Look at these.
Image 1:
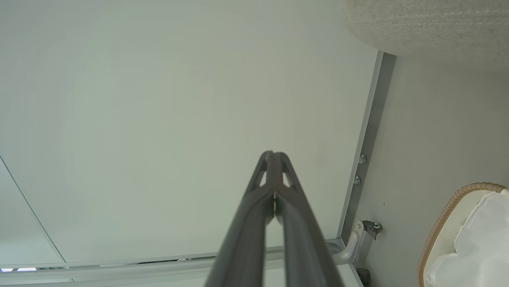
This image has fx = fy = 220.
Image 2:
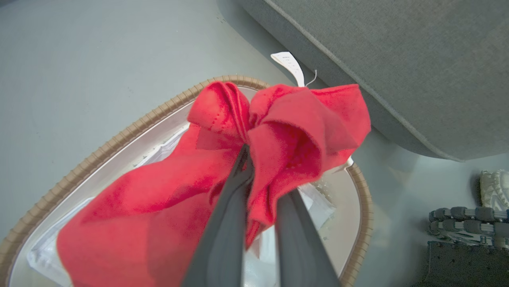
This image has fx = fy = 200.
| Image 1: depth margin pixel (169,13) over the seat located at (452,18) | 0.39 m |
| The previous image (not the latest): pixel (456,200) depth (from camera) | 0.33 m |
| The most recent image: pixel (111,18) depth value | 0.37 m |
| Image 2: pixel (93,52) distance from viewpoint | 0.34 m |
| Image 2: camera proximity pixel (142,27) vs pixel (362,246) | pixel (362,246) |
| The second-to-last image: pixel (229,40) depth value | 0.58 m |
